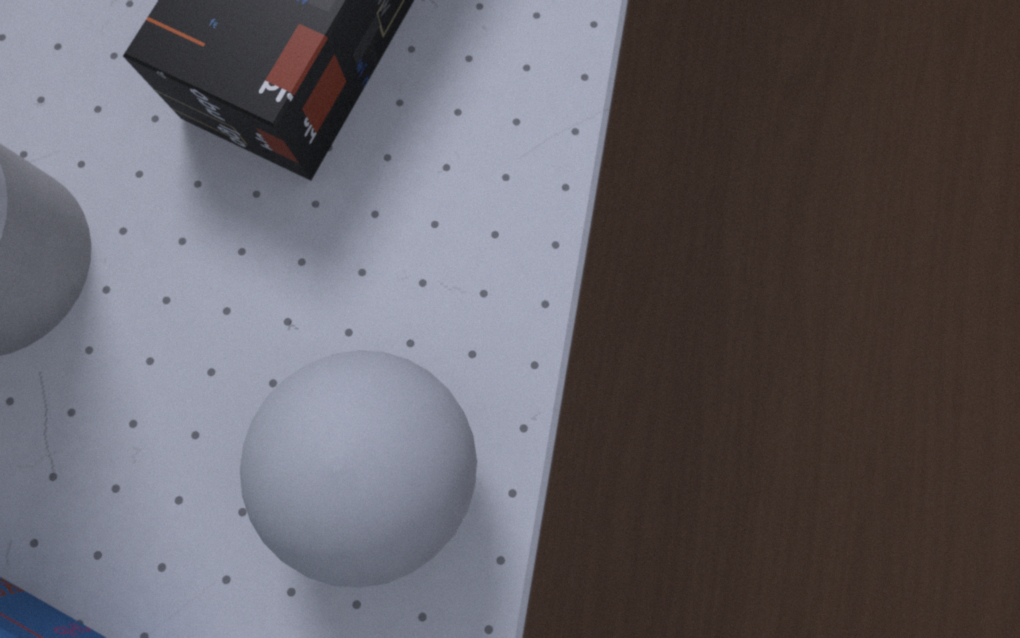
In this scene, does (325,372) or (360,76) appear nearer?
(325,372)

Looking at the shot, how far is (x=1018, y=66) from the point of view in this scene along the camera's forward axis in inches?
47.74

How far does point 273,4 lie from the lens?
0.209 m

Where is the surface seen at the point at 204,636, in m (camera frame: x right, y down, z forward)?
(-0.083, 0.086, 0.214)

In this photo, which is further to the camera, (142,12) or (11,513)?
(142,12)

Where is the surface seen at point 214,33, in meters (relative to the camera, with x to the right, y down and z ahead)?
(-0.077, -0.075, 0.207)

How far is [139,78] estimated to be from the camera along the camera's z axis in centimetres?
24.7

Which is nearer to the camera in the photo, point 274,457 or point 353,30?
point 274,457

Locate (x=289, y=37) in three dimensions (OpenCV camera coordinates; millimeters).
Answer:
(-58, -74, 207)

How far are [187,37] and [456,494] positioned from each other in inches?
5.39

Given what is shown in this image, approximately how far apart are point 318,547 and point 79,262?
0.121m

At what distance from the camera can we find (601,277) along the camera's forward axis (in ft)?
3.776

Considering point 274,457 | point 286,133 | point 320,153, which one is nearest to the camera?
point 274,457

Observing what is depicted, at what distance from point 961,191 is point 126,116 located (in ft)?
4.019

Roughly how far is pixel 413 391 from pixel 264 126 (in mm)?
83

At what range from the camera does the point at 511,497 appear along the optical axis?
221 mm

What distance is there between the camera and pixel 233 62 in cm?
20.5

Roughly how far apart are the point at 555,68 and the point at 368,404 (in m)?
0.130

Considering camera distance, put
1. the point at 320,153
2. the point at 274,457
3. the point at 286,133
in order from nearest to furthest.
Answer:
1. the point at 274,457
2. the point at 286,133
3. the point at 320,153

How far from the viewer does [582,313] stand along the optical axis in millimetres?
1141

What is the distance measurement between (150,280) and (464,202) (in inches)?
3.77

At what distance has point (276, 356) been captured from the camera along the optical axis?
229 millimetres

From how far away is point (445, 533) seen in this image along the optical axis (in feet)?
0.598
